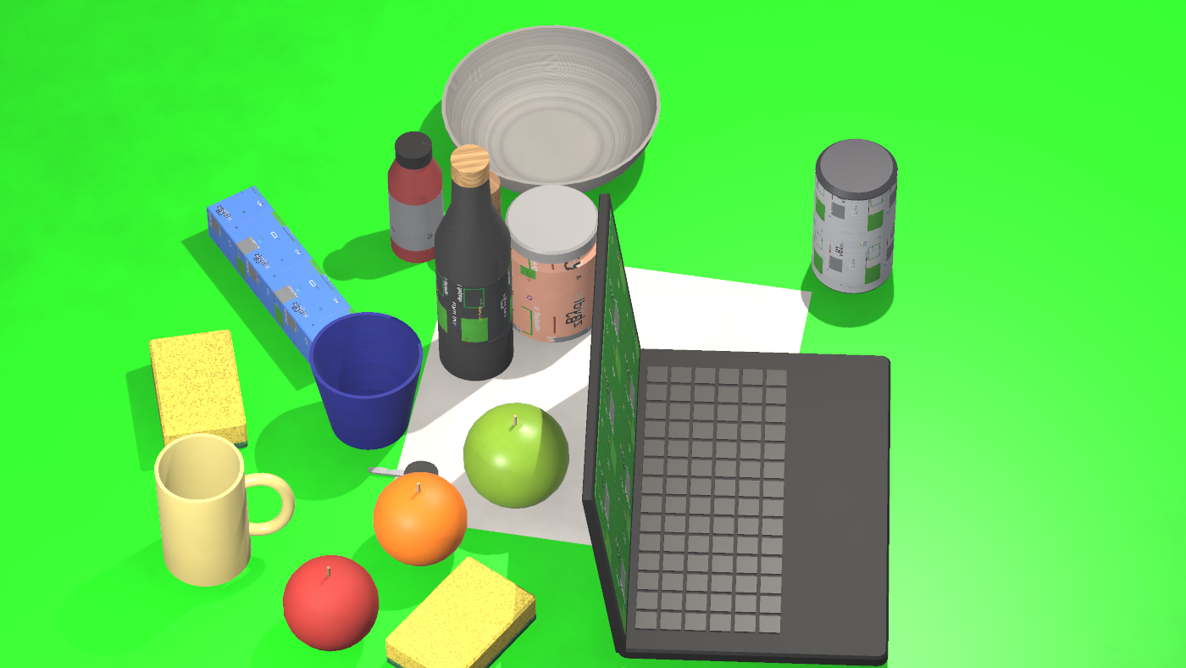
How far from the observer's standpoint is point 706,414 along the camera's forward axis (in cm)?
422.2

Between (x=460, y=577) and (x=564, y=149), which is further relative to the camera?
(x=564, y=149)

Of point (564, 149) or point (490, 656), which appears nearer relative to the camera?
point (490, 656)

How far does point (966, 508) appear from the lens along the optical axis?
13.701ft

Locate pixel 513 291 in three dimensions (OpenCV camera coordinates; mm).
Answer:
(-63, -34, 4255)

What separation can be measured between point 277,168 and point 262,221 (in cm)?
9.8

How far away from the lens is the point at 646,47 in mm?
4501

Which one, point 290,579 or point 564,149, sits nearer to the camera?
point 290,579

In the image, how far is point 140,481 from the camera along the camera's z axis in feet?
13.774

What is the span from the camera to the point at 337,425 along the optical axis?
420.3 centimetres

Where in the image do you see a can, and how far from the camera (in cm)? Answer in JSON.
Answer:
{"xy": [854, 215], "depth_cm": 424.4}

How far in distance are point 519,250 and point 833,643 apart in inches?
16.25

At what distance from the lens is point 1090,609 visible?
13.487 ft

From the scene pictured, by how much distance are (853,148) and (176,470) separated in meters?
0.606

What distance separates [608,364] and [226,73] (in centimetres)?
58.1

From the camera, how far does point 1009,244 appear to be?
4.355m

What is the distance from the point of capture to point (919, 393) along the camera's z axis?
13.951 feet

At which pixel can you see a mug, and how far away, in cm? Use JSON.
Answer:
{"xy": [210, 509], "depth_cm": 405.9}

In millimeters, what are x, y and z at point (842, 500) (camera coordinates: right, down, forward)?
(195, 130, 4166)
